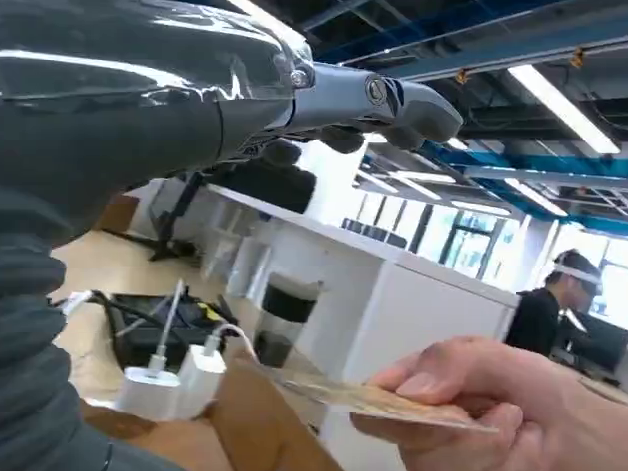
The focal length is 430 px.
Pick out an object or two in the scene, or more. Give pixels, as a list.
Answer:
- card [370,401]

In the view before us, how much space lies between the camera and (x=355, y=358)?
0.42 meters

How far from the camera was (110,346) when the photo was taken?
1.914 ft

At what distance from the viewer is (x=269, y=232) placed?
1157mm

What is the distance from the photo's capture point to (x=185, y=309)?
665 mm

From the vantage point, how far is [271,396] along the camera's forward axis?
259 millimetres
